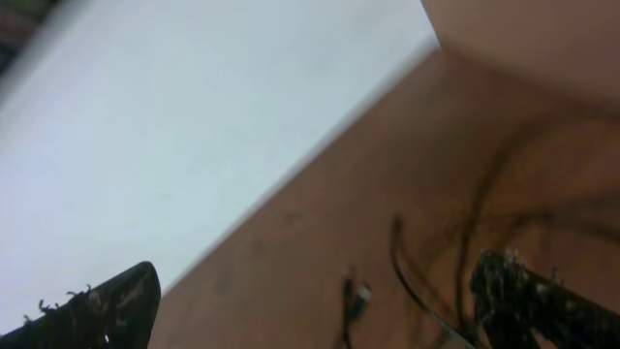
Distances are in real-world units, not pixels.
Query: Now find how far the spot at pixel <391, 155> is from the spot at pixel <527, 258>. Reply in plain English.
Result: The spot at pixel <391, 155> lies at a distance from the spot at pixel <527, 258> of about 22.8 cm.
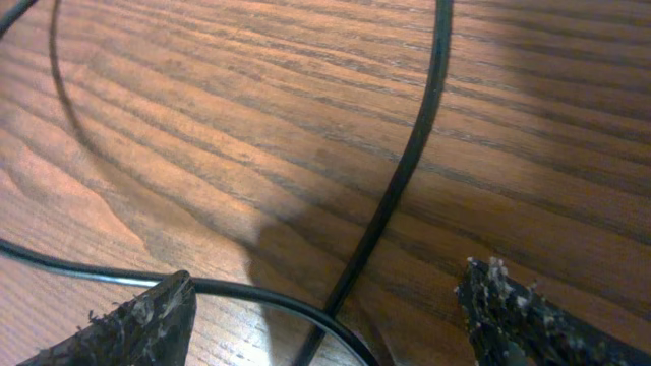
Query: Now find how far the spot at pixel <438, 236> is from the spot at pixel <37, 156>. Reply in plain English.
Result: The spot at pixel <438, 236> lies at a distance from the spot at pixel <37, 156> of about 18.8 cm.
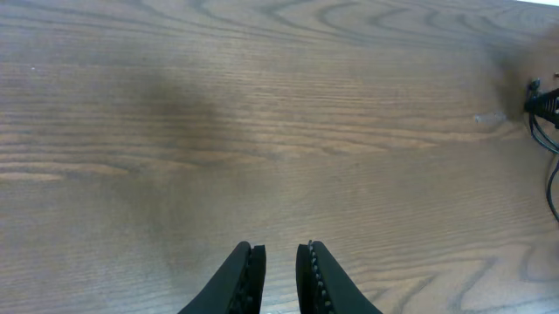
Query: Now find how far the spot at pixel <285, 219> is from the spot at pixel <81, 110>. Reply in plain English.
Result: The spot at pixel <285, 219> lies at a distance from the spot at pixel <81, 110> of about 26.9 cm.
